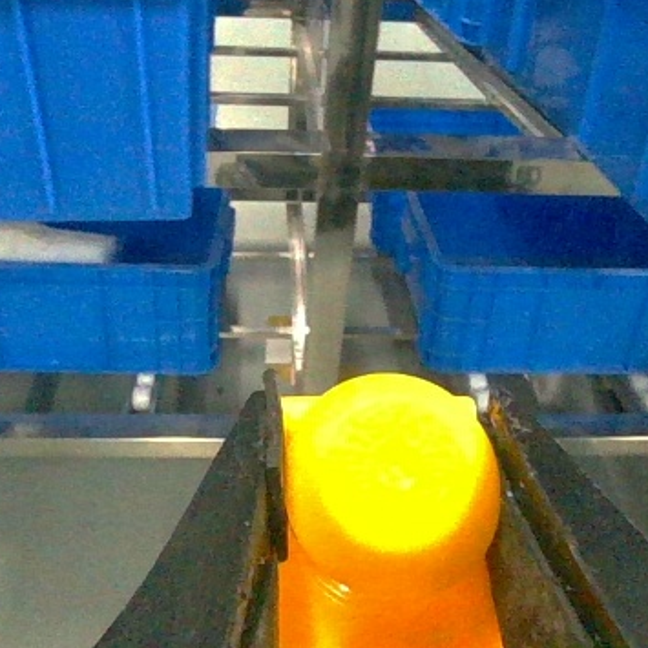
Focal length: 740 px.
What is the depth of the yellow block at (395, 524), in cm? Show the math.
Physical size ≈ 2.5 cm
Endpoints: (287, 524), (497, 524)
Size in the image = 497 - 287 = 210 px
Distance from the camera = focal length × physical size / size in the image = 740 × 2.5 / 210 = 8.8 cm
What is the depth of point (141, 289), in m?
0.910
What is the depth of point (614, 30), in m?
0.563
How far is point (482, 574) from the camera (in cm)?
9.0
